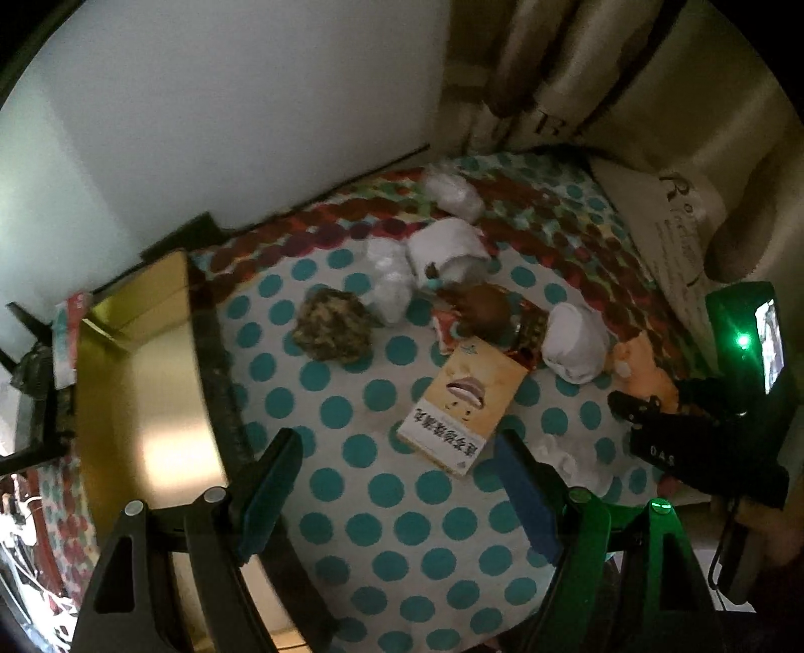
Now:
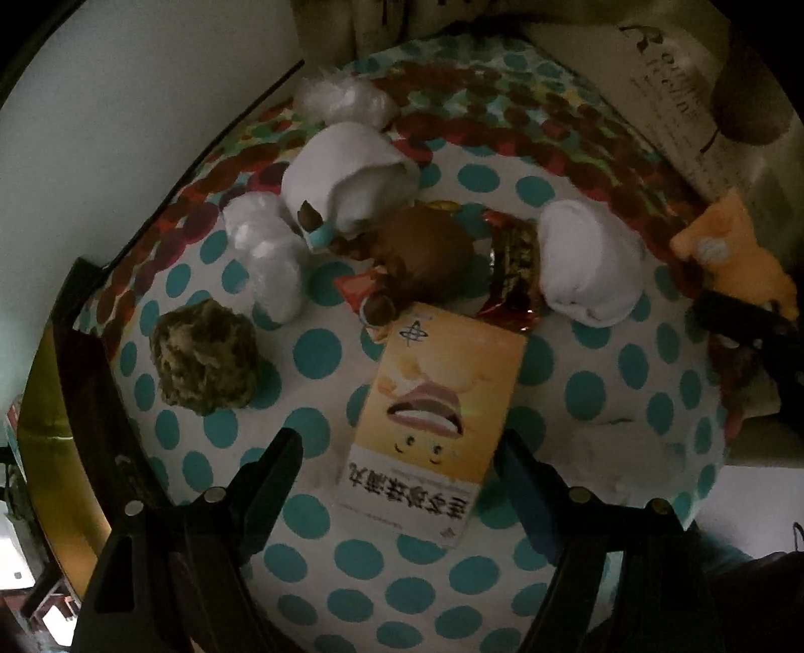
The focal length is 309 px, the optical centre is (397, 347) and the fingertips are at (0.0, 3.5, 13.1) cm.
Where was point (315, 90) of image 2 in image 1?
[436, 178]
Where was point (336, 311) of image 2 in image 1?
[420, 329]
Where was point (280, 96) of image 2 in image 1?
[404, 165]
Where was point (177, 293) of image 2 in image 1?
[301, 278]
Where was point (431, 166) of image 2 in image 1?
[496, 260]
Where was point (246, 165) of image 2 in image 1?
[373, 209]
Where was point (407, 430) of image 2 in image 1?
[454, 398]
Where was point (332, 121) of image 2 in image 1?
[446, 208]
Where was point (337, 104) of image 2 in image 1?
[451, 196]
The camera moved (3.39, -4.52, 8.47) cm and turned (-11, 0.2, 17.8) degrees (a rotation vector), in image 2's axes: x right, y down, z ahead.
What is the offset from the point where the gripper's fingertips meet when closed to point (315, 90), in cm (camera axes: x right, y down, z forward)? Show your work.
In image 1: (436, 178)
Lens distortion: too large to triangulate
Depth by eye ≈ 15.4 cm
Right of the camera ≈ -5.7 cm
Down from the camera ≈ -17.9 cm
Offset = (right, down, depth) - fingertips = (-5.7, -17.9, 15.4) - (0.0, 3.5, 13.1) = (-5.7, -21.4, 2.3) cm
Between the fingers? no
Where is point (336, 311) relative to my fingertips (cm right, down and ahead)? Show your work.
In image 1: (420, 329)
Lens distortion: small
Corrected for the turn = (420, 329) rotated by (11, -0.2, -17.8) degrees = (403, 263)
Parallax in x = 403 - 336 = 67 px
Pixels from centre = 403 - 397 = 6 px
Depth = (focal length * move right - pixels from centre * move ahead) / parallax = (309 * 3.39 - 6 * 8.47) / 67 = (1047.51 - 50.82) / 67 = 996.69 / 67 = 14.9 cm
Right of the camera = (x - centre x) * depth / focal length = (336 - 397) * 14.9 / 309 = -2.9 cm
Down from the camera = (y - centre y) * depth / focal length = (311 - 347) * 14.9 / 309 = -1.7 cm
Offset = (right, down, depth) - fingertips = (-2.9, -1.7, 14.9) - (0.0, 3.5, 13.1) = (-2.9, -5.2, 1.8) cm
Between the fingers? no
